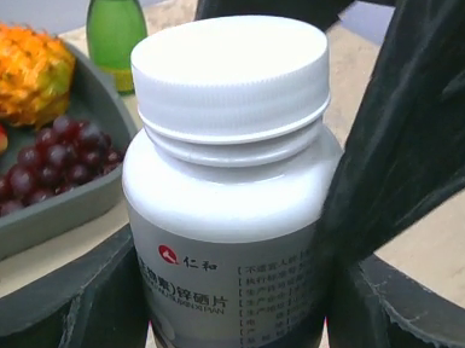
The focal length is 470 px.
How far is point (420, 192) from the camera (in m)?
0.093
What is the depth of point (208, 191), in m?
0.087
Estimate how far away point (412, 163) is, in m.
0.088
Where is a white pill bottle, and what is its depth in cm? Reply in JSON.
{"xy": [232, 157], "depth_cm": 8.2}
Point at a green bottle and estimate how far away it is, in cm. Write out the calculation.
Pixel: (115, 13)
Endpoints: (88, 8), (140, 8)
Size in pixels = 140 - 88 = 52 px
Physical size ~ 5.5 cm
Depth = focal length * physical size / size in pixels = 470 * 5.5 / 52 = 49.7 cm
